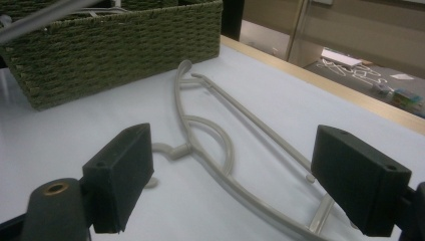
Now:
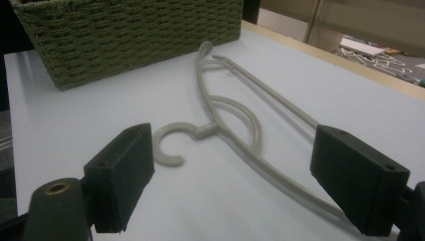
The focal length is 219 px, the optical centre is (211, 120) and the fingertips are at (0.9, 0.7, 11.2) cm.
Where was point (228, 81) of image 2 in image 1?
[204, 100]
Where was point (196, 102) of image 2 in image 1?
[173, 122]
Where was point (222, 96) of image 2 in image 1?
[197, 116]
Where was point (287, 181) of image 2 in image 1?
[255, 201]
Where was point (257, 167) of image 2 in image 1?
[228, 187]
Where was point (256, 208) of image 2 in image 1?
[225, 228]
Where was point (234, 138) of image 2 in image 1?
[207, 158]
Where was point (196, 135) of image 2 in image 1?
[171, 155]
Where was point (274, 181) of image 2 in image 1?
[244, 201]
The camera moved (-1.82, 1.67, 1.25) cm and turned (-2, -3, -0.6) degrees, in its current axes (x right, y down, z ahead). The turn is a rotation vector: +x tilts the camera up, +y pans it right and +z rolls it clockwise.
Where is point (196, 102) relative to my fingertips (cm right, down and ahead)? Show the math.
Same point in image 1: (173, 122)
Lens distortion: small
Without the rotation = (173, 122) rotated by (2, 3, 0.6) degrees = (185, 114)
Parallax in y = 114 − 102 = 12 px
Pixels from centre = 114 − 120 = -6 px
Depth = (focal length × move down − pixels from centre × move ahead) / parallax = (219 × 1.67 − (-6) × 1.25) / 12 = (365.73 − (-7.5)) / 12 = 373.23 / 12 = 31.1 cm
Right of the camera = (x − centre x) × depth / focal length = (196 − 211) × 31.1 / 219 = -2.1 cm
Down from the camera = (y − centre y) × depth / focal length = (102 − 120) × 31.1 / 219 = -2.6 cm
From the fingertips = (right, down, depth) − fingertips = (-2.1, -2.6, 31.1) − (0.9, 0.7, 11.2) = (-3.0, -3.3, 19.9) cm
Between the fingers? no
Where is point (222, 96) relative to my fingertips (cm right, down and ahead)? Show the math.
Same point in image 1: (197, 116)
Lens distortion: small
Without the rotation = (197, 116) rotated by (2, 3, 0.6) degrees = (209, 108)
Parallax in x = 209 − 222 = -13 px
Pixels from centre = 209 − 211 = -2 px
Depth = (focal length × move right − pixels from centre × move ahead) / parallax = (219 × (-1.82) − (-2) × 1.25) / (-13) = (-398.58 − (-2.5)) / (-13) = -396.08 / (-13) = 30.5 cm
Right of the camera = (x − centre x) × depth / focal length = (222 − 211) × 30.5 / 219 = 1.5 cm
Down from the camera = (y − centre y) × depth / focal length = (96 − 120) × 30.5 / 219 = -3.3 cm
From the fingertips = (right, down, depth) − fingertips = (1.5, -3.3, 30.5) − (0.9, 0.7, 11.2) = (0.6, -4.0, 19.3) cm
Between the fingers? no
